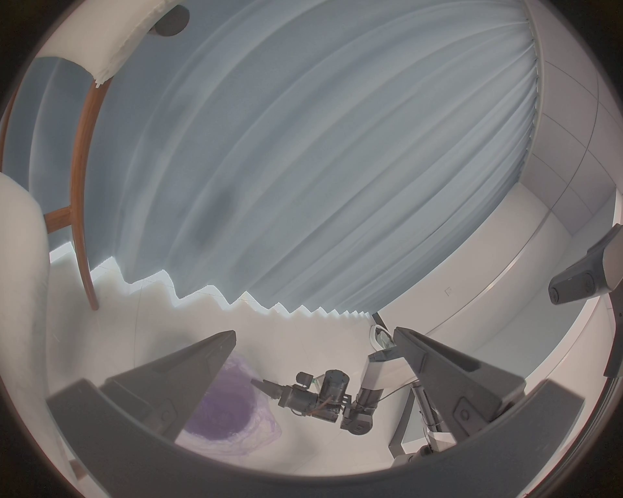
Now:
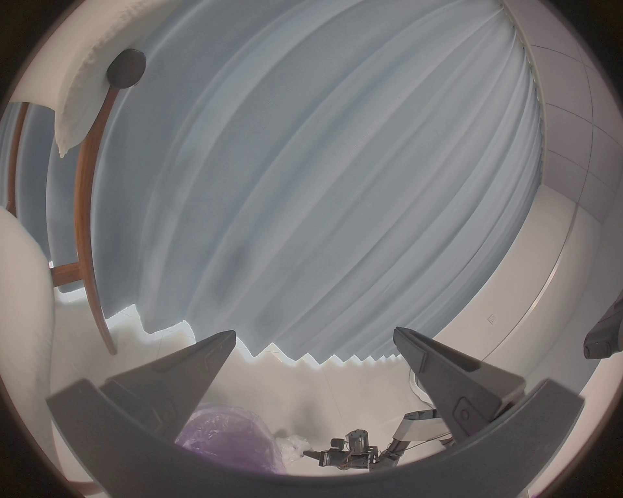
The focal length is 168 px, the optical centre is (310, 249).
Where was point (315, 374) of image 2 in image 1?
[285, 322]
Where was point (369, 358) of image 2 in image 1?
[334, 311]
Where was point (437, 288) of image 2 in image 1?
[400, 252]
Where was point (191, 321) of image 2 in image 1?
[170, 270]
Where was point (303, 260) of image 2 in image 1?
[280, 209]
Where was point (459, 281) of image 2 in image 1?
[421, 250]
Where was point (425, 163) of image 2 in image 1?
[403, 135]
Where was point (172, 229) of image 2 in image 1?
[162, 171]
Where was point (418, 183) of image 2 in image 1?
[393, 152]
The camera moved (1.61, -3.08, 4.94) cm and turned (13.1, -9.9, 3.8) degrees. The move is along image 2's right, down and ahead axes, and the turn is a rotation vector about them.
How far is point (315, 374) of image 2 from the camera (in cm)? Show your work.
In image 1: (285, 322)
Lens distortion: too large to triangulate
Depth ≈ 75.8 cm
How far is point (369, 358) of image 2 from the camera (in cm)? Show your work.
In image 1: (334, 311)
Lens distortion: too large to triangulate
Depth ≈ 114.9 cm
